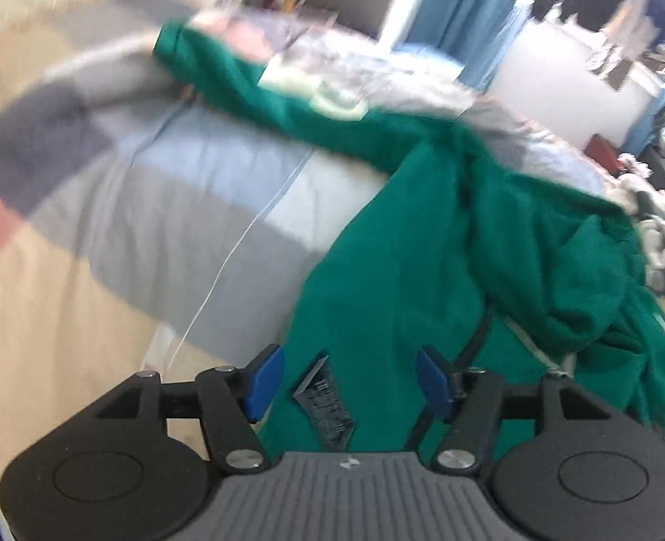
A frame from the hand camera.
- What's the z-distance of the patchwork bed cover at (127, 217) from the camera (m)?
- 0.331 metres.
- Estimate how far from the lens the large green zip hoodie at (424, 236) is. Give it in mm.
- 380 millimetres.
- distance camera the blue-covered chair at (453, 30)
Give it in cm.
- 169.4 centimetres.
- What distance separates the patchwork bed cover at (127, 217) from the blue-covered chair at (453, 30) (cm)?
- 212.9 centimetres.
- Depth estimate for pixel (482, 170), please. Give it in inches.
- 19.9 inches.
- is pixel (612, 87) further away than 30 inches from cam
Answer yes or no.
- Yes.
